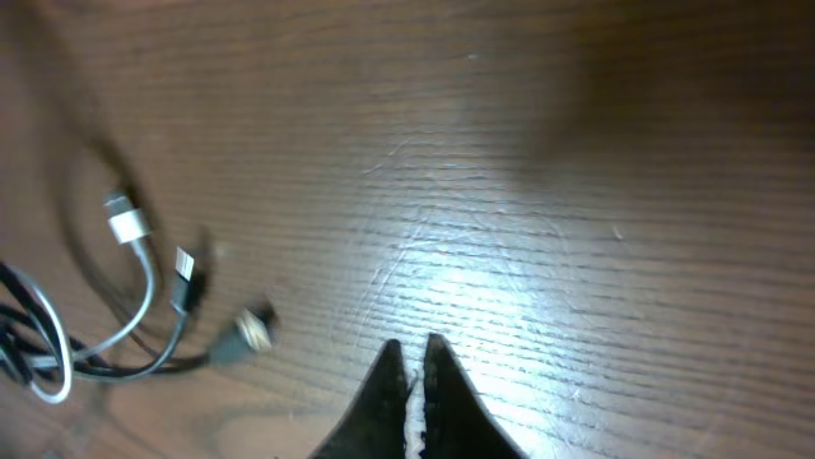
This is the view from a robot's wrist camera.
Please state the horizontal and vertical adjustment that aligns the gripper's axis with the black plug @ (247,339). 76 millimeters to the left; 60 millimeters down
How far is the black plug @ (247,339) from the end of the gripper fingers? 129 millimeters
